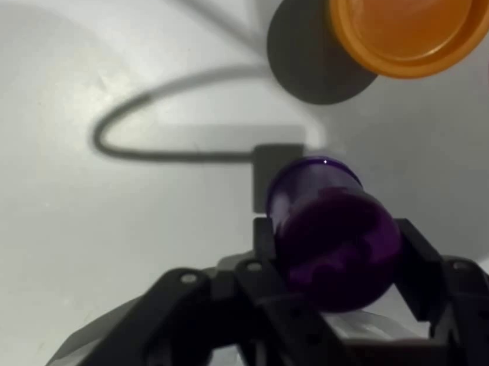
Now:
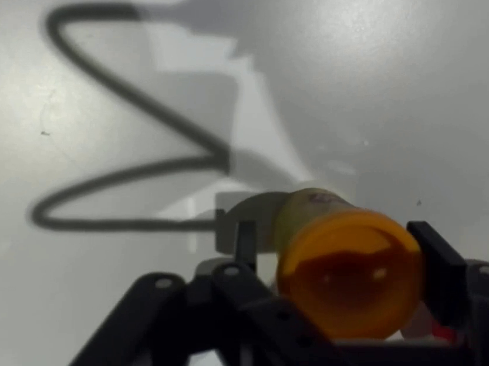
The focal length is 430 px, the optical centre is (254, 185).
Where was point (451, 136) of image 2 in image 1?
out of view
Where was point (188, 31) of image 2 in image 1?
out of view
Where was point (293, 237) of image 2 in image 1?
moved
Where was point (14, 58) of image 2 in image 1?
out of view
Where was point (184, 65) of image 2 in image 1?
out of view
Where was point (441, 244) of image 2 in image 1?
on the gripper
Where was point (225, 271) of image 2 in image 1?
on the gripper
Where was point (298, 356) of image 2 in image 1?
on the gripper
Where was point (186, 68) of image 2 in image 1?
out of view
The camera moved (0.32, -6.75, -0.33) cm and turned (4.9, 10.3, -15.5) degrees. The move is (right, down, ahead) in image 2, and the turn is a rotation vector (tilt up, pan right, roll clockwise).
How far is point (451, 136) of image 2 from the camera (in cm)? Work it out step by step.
Same point in image 1: out of view, so can't triangulate
Depth ≈ 19.3 cm
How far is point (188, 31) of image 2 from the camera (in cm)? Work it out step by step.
Same point in image 1: out of view, so can't triangulate
Depth ≈ 16.8 cm
